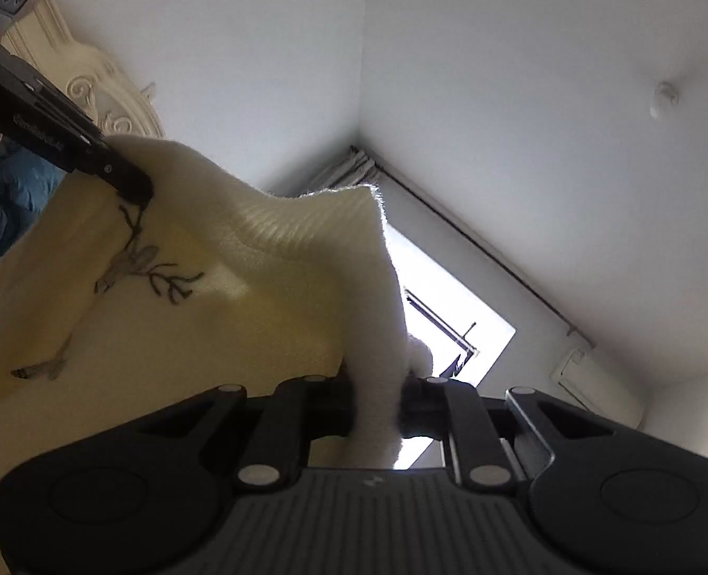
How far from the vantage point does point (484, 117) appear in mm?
1783

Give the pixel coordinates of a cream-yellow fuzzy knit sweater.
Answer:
[241, 280]

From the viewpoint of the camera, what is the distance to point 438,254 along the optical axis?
2.731m

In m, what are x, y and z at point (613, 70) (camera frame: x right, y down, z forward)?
(0.939, -0.788, 1.031)

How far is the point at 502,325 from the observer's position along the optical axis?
2.615 m

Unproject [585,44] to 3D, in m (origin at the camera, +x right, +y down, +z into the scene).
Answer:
(0.837, -0.885, 1.039)

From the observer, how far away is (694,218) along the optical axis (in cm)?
118.0

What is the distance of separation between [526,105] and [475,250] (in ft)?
4.394

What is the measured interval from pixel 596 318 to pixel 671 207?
1138mm

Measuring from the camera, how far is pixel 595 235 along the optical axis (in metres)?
1.770

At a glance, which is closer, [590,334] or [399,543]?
[399,543]

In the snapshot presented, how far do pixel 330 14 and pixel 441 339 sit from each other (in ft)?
8.131

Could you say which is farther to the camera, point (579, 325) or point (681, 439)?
point (579, 325)

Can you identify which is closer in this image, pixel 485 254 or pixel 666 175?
pixel 666 175

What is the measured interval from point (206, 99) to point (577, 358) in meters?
2.651

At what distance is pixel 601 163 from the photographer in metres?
1.423

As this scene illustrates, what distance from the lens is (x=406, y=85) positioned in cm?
201.6

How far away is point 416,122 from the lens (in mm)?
2218
